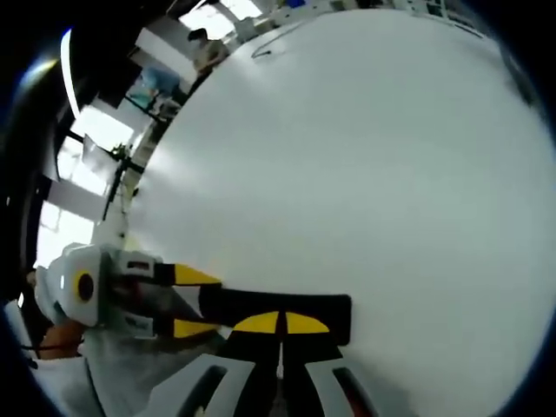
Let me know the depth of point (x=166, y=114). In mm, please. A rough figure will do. The camera is separated from point (x=166, y=114) by 1509 millimeters.
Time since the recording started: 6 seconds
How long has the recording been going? The recording has been going for 6 seconds.
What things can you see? I can see a white table, two grippers with yellow and black parts, a dark flat bar-shaped object, bright windows and a person in the background.
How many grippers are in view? There are two grippers in view.
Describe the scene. A wide-angle view shows a large white table in a bright room with windows on the left. Two grippers with yellow and black parts meet at a dark, flat, elongated object near the bottom. A person is visible in the background at the upper left.
